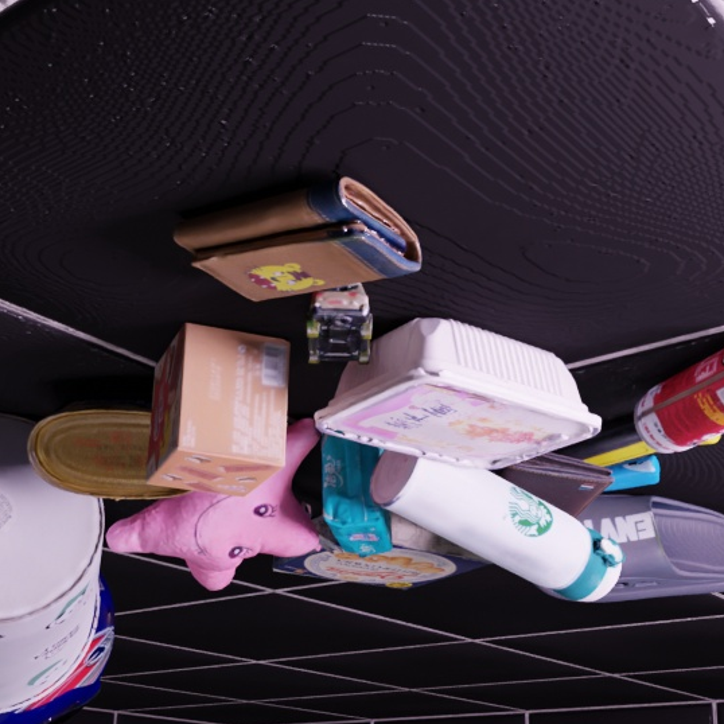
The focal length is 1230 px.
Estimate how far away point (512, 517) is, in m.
0.972
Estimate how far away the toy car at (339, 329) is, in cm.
79.7
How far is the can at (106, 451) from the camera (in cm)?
96.1
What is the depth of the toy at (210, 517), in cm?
104.6
